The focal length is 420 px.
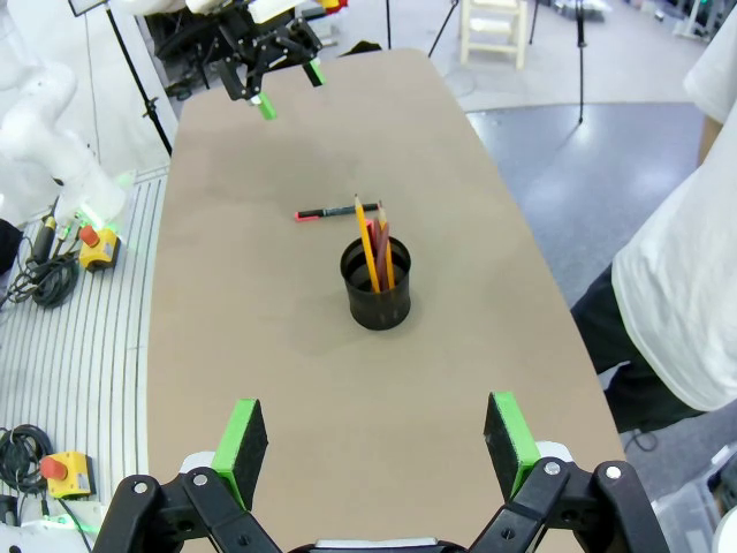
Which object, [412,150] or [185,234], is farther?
[412,150]

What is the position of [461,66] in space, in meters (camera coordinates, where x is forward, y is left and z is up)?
(2.546, -0.634, 1.517)

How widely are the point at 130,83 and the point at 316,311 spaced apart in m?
1.824

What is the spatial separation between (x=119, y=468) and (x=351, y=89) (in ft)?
2.894

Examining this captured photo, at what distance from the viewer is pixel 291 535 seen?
16.48 inches

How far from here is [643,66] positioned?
2.596 metres

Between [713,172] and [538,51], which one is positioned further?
[538,51]

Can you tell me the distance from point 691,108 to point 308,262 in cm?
335.4

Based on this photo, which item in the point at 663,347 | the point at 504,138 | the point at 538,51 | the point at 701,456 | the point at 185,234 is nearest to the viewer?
the point at 663,347

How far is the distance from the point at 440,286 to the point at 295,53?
0.378m

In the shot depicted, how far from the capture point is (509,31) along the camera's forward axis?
8.401 ft

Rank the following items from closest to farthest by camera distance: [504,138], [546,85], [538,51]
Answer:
[504,138] < [546,85] < [538,51]

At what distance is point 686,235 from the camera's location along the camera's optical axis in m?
0.465

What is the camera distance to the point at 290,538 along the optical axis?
41.6 cm

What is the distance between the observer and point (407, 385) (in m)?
0.505

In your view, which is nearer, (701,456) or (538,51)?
(701,456)

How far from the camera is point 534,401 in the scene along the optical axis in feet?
1.560

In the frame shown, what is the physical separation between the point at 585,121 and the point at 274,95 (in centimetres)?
212.6

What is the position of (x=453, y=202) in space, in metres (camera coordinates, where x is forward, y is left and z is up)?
(0.649, -0.135, 0.136)

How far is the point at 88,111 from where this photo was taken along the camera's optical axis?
57.15 inches

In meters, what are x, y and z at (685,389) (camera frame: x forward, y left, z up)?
(0.533, -0.521, -0.168)

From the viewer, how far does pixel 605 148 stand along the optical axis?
2066mm

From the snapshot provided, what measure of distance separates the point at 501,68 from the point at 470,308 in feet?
8.605
